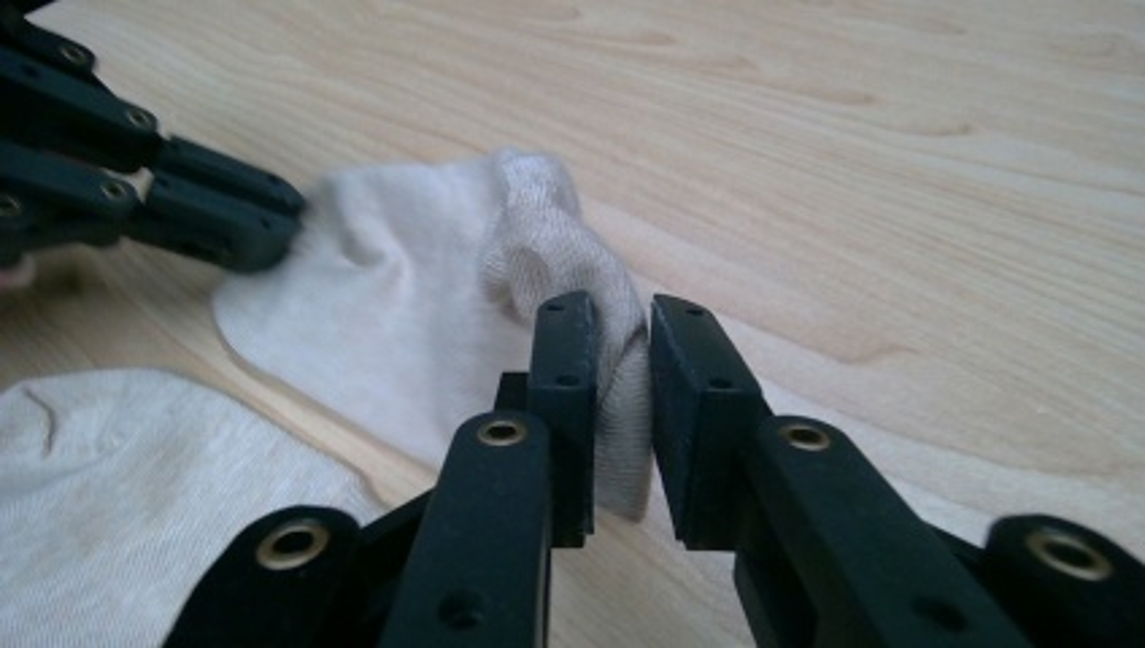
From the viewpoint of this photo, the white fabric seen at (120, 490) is 0.150m away.
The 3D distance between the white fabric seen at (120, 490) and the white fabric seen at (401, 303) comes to 0.085m.
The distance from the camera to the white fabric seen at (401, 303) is 0.174m.
